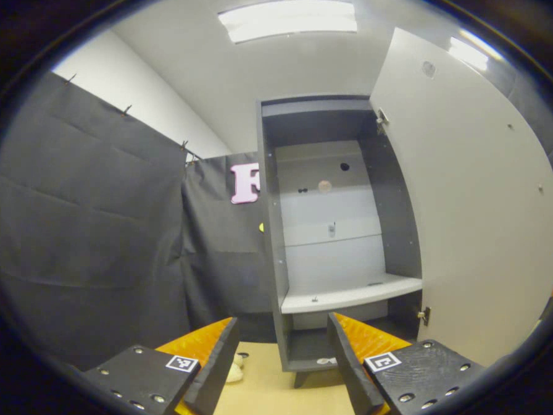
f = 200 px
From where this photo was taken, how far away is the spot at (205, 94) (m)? Around 2.013m.
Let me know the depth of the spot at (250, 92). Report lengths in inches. I'd say 81.6in.
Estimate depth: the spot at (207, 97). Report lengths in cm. Looks like 206.1cm.
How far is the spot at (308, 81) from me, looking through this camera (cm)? About 189.2cm.
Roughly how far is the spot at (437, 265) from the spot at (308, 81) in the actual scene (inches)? I get 96.4in.
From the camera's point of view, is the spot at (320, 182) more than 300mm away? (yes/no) yes
